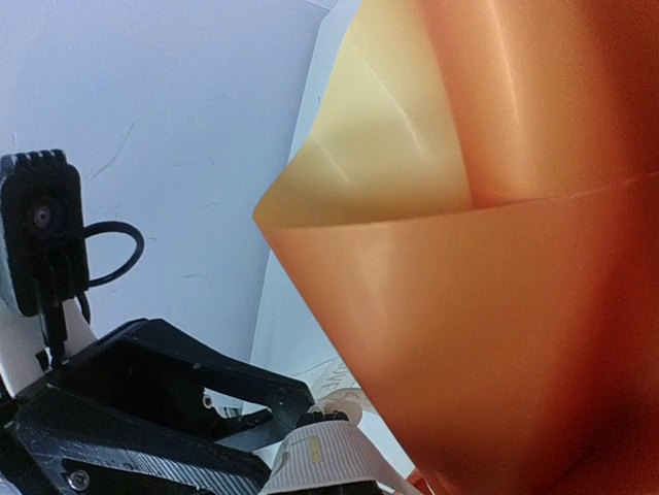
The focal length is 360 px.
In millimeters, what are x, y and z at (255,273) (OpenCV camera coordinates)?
(-105, 41, 557)

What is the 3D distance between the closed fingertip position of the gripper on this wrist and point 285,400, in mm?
19

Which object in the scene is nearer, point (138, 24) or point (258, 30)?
point (138, 24)

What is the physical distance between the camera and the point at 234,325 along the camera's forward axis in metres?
0.55

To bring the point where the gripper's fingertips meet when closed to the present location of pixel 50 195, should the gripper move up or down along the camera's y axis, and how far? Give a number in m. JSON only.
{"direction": "up", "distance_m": 0.070}

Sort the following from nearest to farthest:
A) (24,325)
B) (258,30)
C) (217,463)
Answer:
1. (217,463)
2. (24,325)
3. (258,30)

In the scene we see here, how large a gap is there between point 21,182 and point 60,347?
0.07 meters

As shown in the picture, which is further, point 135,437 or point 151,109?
point 151,109

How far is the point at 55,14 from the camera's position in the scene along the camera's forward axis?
1.286 ft

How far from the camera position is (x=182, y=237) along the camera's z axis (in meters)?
0.51

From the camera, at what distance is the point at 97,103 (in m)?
0.44

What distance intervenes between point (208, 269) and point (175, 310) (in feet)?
0.27

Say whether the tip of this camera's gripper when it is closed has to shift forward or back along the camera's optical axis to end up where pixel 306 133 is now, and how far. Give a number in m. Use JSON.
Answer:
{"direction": "forward", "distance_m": 0.399}

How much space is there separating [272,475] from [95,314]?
52.7cm

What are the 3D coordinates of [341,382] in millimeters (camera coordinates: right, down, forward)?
(15, 104, 264)

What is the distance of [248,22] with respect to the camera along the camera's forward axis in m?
0.53

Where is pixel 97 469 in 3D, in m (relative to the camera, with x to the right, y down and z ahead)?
(-0.073, 0.072, 0.084)

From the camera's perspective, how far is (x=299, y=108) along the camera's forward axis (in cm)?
57.3

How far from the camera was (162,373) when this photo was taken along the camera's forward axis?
123 millimetres

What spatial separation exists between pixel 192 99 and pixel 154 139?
0.09 metres

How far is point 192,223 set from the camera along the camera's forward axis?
0.52m

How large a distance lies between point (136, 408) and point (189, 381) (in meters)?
0.03

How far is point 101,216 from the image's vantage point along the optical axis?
46.2 centimetres

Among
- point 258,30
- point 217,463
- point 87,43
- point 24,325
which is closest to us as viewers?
point 217,463

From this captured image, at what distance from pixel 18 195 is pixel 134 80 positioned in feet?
1.61

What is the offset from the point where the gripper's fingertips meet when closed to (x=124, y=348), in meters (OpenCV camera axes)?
(-0.081, -0.012, 0.028)

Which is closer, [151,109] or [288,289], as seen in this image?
[288,289]
